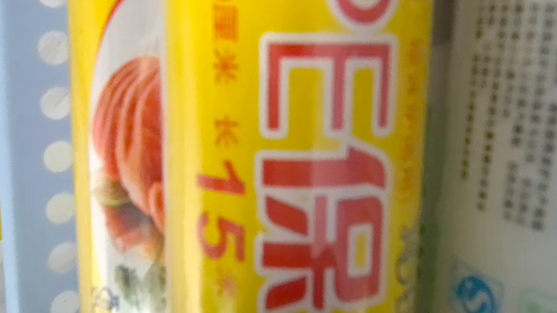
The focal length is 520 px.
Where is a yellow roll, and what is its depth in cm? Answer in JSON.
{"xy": [304, 141], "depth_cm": 6.4}
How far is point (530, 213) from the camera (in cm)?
8.0
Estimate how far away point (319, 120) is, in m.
0.063
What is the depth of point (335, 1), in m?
0.061
